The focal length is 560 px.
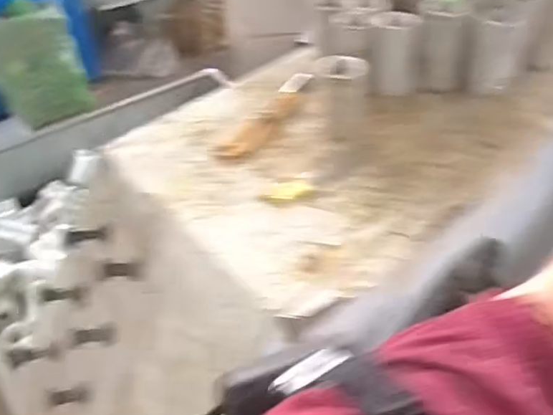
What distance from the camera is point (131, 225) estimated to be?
566 millimetres

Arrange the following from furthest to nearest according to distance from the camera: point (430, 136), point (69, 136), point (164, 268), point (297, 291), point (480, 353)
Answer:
1. point (69, 136)
2. point (430, 136)
3. point (164, 268)
4. point (297, 291)
5. point (480, 353)

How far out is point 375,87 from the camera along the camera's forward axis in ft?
2.107

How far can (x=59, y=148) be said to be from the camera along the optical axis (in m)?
1.911

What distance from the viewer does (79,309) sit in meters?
0.600

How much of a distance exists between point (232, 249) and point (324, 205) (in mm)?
99

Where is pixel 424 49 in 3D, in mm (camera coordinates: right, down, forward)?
(162, -172, 614)

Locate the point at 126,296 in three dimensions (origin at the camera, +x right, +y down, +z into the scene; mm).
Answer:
(-151, 89, 559)

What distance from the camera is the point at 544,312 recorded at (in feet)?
0.738

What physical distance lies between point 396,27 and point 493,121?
0.146 m

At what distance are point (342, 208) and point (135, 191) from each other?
205mm

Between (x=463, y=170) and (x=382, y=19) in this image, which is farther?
(x=382, y=19)

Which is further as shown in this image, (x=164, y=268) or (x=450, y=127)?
(x=450, y=127)

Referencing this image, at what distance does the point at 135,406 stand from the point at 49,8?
7.019 feet

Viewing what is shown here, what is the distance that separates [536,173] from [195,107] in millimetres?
379

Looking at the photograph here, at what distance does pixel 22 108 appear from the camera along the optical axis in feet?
8.621

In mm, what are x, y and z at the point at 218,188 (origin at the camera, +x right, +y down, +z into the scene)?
(-56, -19, 547)

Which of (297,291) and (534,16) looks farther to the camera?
(534,16)

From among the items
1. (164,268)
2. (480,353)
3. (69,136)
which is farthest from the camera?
(69,136)

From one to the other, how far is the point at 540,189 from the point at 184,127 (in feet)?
1.253

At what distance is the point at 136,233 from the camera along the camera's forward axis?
22.03 inches

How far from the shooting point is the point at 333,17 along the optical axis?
0.621 metres

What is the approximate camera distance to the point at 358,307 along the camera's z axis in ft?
1.425
